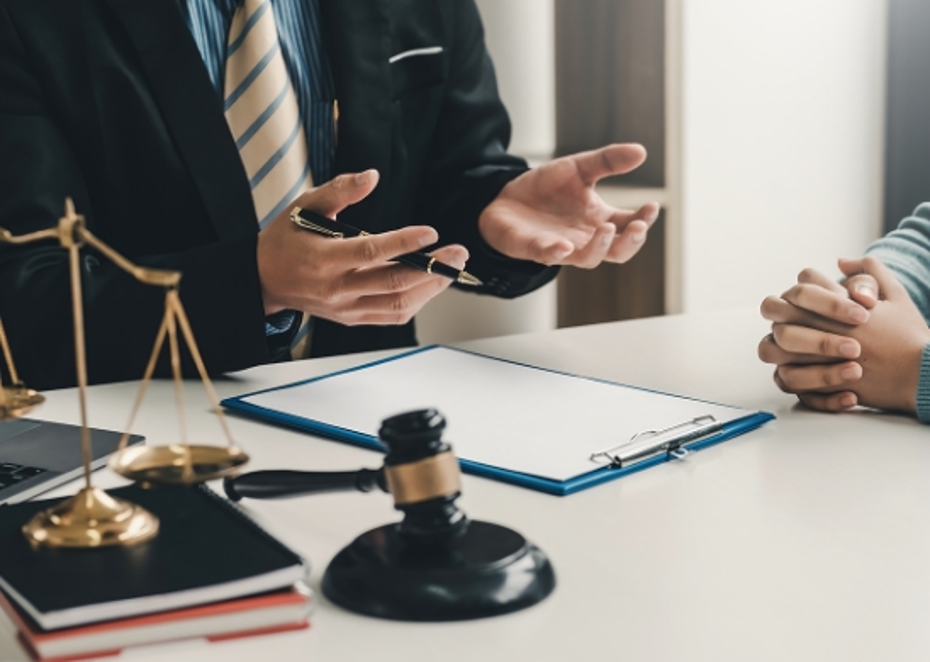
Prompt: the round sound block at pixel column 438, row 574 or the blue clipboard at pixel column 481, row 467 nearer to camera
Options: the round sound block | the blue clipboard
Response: the round sound block

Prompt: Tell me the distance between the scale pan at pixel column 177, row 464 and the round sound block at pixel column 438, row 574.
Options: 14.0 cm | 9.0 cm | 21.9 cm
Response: 14.0 cm

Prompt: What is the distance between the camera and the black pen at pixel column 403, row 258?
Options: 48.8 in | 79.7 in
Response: 48.8 in

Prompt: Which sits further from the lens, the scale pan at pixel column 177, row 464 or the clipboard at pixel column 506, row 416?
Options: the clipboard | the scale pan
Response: the clipboard

